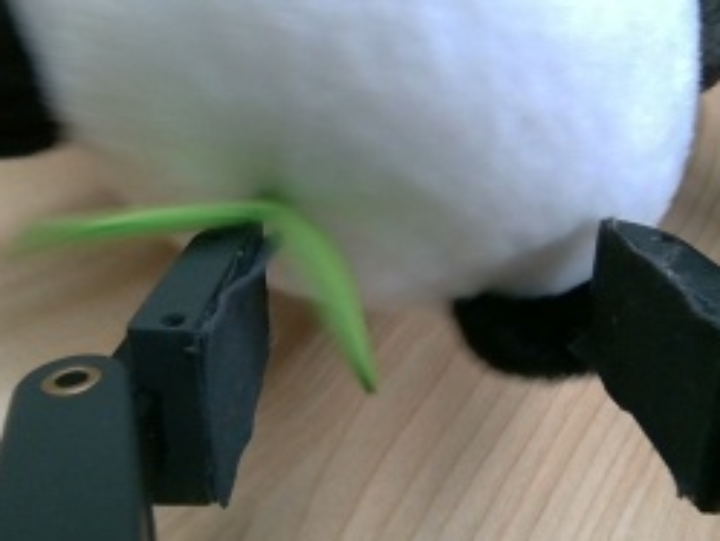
Measured from the camera, the surface at (649, 345) is 3.3 in away.
The distance from the camera to the surface at (521, 313) is 4.7 in.
The camera sees the surface at (351, 102) at a depth of 3.9 in.
The camera is separated from the surface at (594, 461) by 7.3 in.
The direct distance between the surface at (221, 13) and the surface at (649, 345) works out to 3.1 in.
A straight line from the surface at (264, 232) to the surface at (351, 102) would be 1.0 in long.
